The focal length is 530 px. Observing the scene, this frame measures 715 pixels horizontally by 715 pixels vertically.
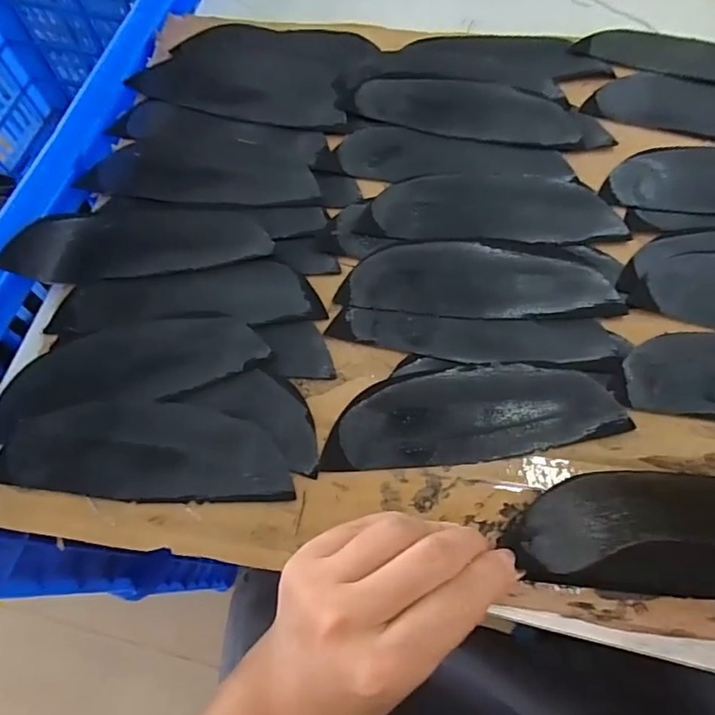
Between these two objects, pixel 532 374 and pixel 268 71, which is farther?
pixel 268 71

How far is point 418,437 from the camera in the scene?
0.263m

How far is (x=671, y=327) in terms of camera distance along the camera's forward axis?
279 mm

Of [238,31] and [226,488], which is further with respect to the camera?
[238,31]

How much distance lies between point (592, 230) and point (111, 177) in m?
0.288

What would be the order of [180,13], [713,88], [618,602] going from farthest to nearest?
1. [180,13]
2. [713,88]
3. [618,602]

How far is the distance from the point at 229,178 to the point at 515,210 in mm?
169

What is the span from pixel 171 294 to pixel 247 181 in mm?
84

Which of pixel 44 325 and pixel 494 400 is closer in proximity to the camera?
pixel 494 400

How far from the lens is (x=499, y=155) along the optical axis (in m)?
0.318

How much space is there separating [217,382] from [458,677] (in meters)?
0.261

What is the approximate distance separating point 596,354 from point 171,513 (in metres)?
0.226

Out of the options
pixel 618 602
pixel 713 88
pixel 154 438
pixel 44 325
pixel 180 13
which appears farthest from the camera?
pixel 180 13

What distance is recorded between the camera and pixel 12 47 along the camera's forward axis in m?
0.773

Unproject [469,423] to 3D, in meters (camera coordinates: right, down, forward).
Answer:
(0.056, 0.033, 0.264)

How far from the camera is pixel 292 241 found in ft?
0.993

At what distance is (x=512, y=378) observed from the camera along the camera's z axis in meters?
0.271

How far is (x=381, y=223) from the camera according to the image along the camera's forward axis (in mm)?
305

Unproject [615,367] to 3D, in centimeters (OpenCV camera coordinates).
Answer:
(13.2, 0.5, 27.1)

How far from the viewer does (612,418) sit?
0.263 m

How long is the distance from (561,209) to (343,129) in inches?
5.56

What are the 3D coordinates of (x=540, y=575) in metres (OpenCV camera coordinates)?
(0.079, 0.095, 0.230)

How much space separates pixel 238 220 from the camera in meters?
0.307
